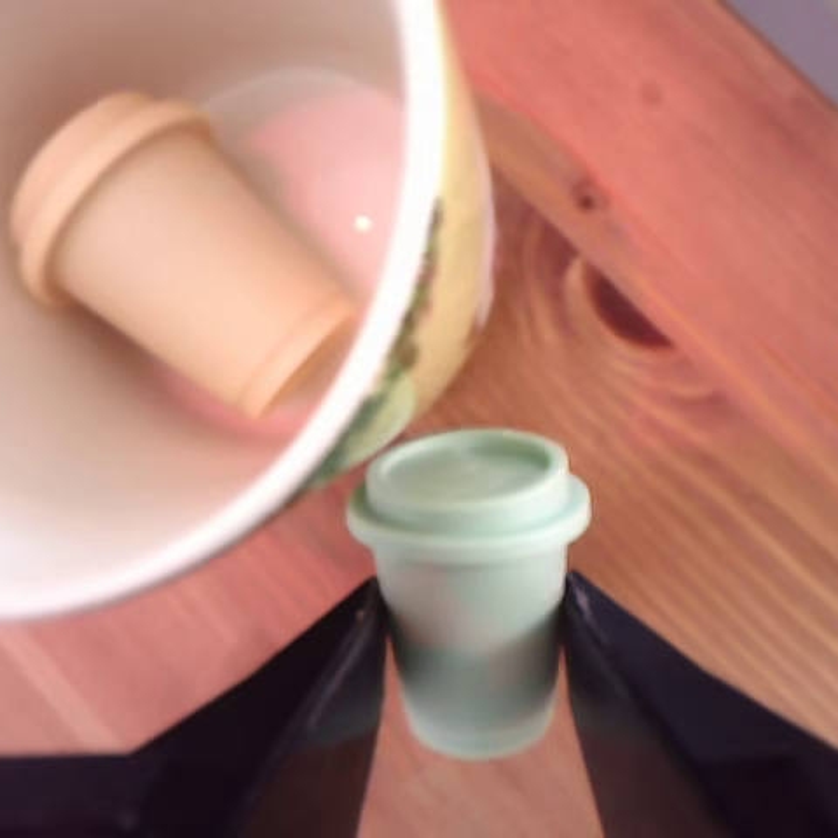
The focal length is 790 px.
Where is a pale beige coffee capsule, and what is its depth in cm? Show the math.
Pixel: (137, 222)
Edge pixels: (104, 318), (254, 196)
Apparent span = sqrt((254 - 104)^2 + (318 - 196)^2) = 193 px
Physical span ≈ 2.9 cm
Distance from the camera = focal length * physical span / apparent span = 790 * 2.9 / 193 = 11.9 cm
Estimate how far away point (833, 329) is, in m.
0.127
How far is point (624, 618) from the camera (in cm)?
10.9
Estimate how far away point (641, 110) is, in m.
0.130
